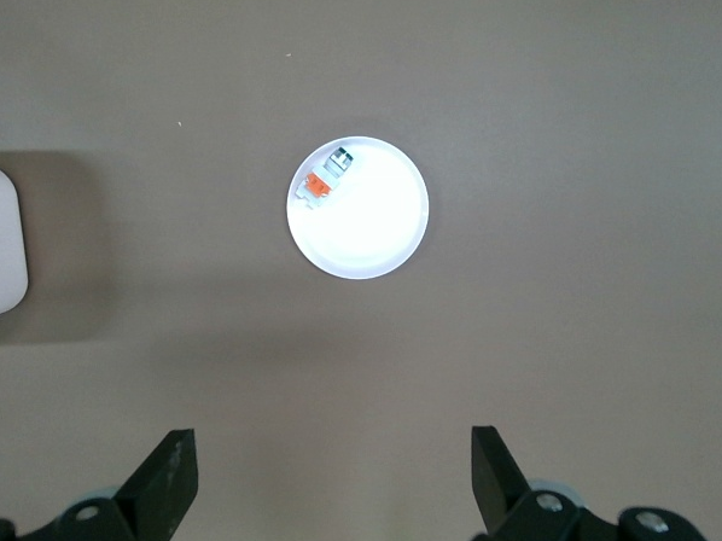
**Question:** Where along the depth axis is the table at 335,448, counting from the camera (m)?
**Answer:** 0.670 metres.

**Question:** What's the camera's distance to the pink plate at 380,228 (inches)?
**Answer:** 24.6 inches.

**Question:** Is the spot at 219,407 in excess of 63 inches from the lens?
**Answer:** No.

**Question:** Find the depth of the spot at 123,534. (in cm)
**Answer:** 9.4 centimetres.

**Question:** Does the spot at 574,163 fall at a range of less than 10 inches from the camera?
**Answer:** No.

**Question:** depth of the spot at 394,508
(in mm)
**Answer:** 684 millimetres.

